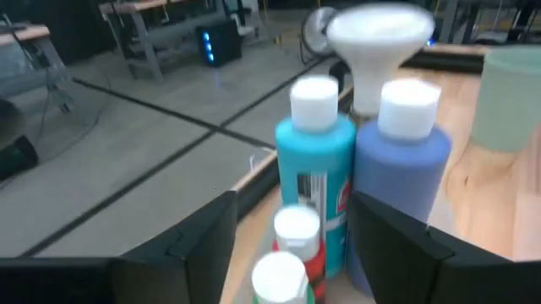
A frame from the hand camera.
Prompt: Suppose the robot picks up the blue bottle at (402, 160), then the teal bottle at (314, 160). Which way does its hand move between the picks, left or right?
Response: left

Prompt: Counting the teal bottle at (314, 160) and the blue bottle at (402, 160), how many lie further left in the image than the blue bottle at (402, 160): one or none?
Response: one

